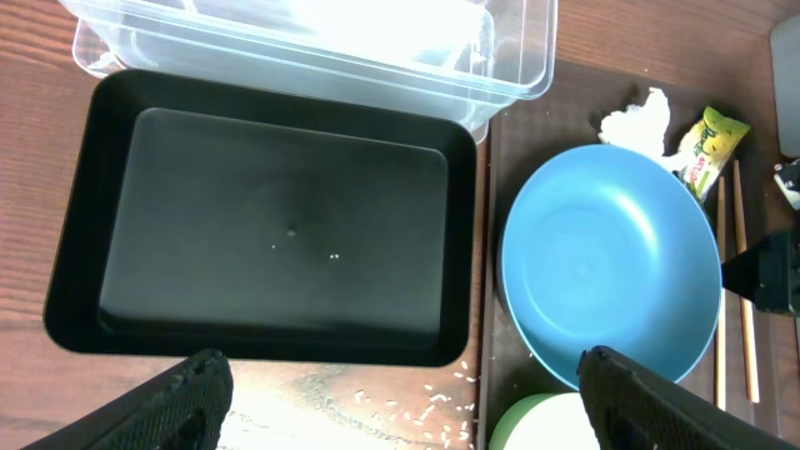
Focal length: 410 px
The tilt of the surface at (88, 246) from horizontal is 78 degrees.
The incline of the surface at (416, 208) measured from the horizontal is 0 degrees.
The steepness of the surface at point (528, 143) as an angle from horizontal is 0 degrees.
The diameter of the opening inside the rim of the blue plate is 19.0 cm.
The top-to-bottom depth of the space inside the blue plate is 4.4 cm.
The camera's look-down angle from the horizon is 75 degrees.
